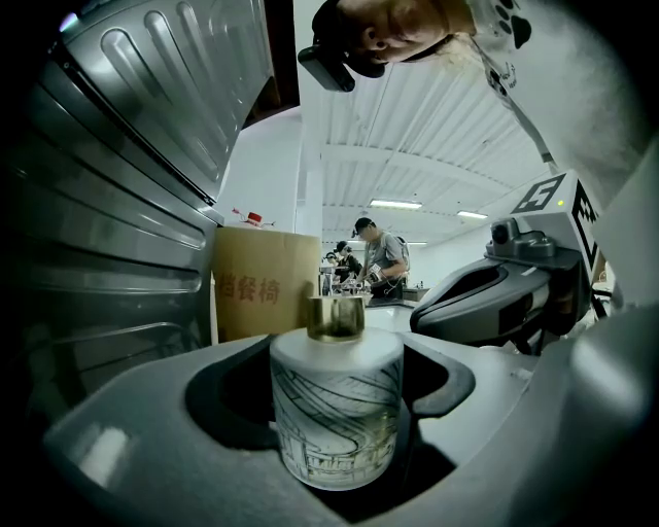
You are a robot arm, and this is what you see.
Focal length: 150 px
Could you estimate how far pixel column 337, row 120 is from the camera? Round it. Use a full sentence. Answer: The camera depth at pixel column 337, row 120 is 1.5 metres.
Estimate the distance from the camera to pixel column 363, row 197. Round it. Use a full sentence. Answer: Looking through the camera, pixel column 363, row 197 is about 3.4 metres away.
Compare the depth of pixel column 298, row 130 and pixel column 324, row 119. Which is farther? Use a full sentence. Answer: Of the two, pixel column 298, row 130 and pixel column 324, row 119, the farther is pixel column 324, row 119.
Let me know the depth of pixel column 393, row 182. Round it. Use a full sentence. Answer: Pixel column 393, row 182 has a depth from the camera of 2.8 metres.
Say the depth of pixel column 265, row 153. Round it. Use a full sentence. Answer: Looking through the camera, pixel column 265, row 153 is about 1.2 metres away.
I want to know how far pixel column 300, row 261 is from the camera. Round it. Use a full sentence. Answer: Pixel column 300, row 261 is at a depth of 0.6 metres.
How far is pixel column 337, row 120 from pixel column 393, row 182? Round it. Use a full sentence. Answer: The direct distance between pixel column 337, row 120 and pixel column 393, row 182 works out to 1.7 metres.
